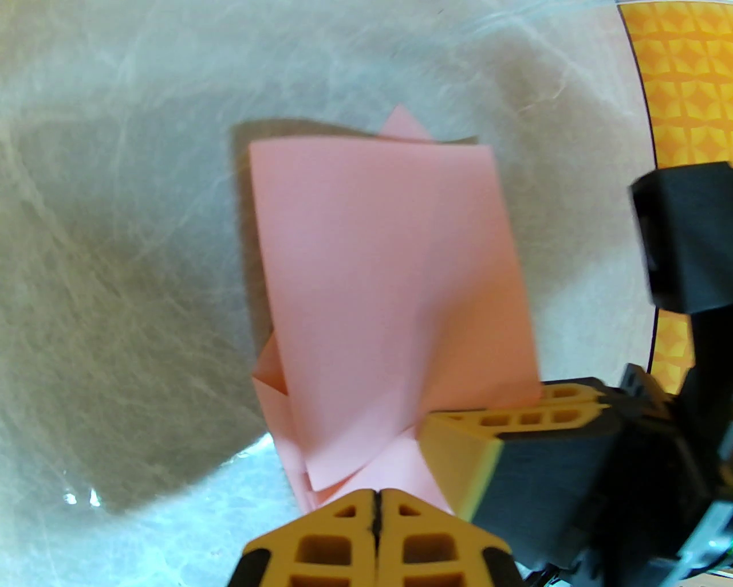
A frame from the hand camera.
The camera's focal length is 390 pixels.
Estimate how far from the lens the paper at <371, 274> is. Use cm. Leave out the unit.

11.7

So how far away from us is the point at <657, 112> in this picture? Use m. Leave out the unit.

0.378

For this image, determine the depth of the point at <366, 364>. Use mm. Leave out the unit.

119

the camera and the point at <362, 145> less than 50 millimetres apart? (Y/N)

N

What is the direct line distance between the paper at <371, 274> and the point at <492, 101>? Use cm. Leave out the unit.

10.1

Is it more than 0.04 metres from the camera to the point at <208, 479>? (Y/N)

Y

